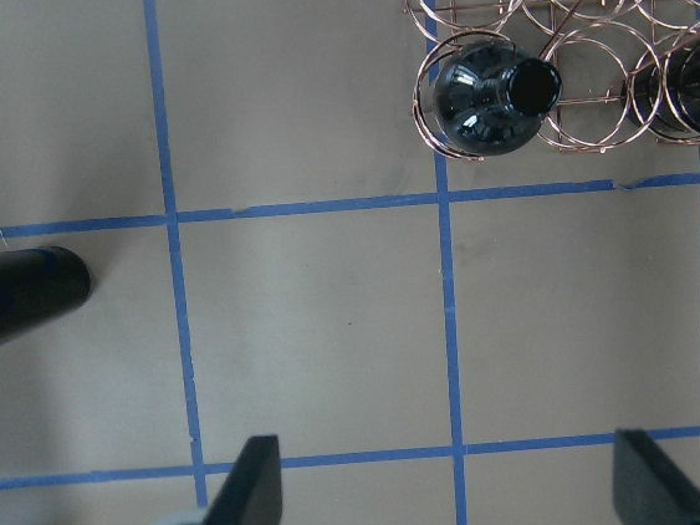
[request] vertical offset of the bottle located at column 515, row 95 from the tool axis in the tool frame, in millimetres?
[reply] 109mm up
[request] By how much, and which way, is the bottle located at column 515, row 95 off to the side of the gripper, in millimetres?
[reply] 40mm right
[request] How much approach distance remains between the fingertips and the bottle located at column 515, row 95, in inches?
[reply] About 4.5in
